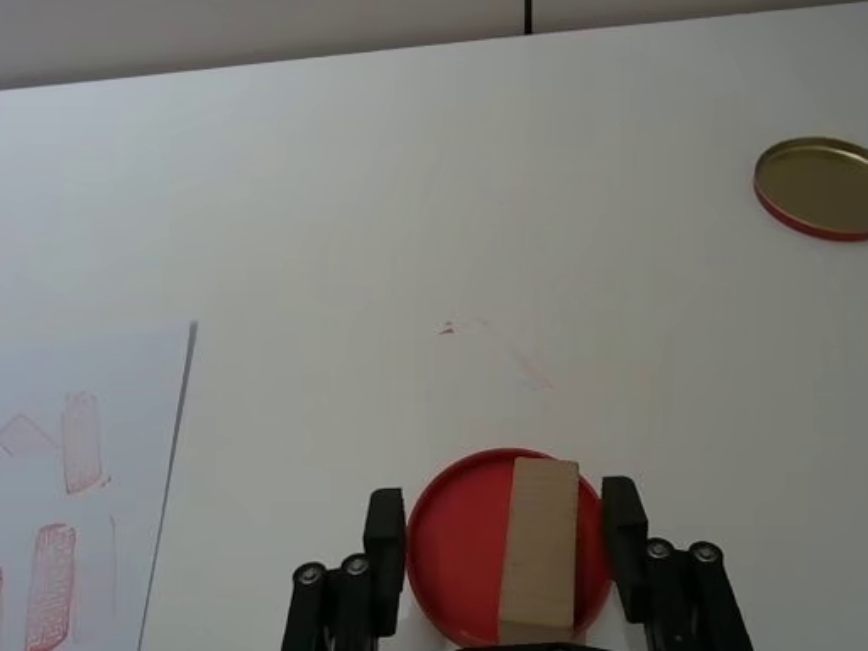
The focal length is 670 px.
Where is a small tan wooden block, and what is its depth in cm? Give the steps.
Location: (542, 531)
Opposite edges: (506, 550), (574, 553)
Size in pixels = √((574 − 506)² + (553 − 550)²) = 68 px
True size ≈ 1.6 cm
Distance = focal length × true size ÷ size in pixels = 670 × 1.6 ÷ 68 = 15.8 cm
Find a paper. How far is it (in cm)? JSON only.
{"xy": [60, 433], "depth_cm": 24.3}
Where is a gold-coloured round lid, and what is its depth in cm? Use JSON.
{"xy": [835, 191], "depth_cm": 29.7}
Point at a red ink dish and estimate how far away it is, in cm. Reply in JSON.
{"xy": [459, 518], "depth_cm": 21.4}
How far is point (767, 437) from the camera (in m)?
0.231
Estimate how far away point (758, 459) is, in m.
0.227
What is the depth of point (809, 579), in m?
0.202
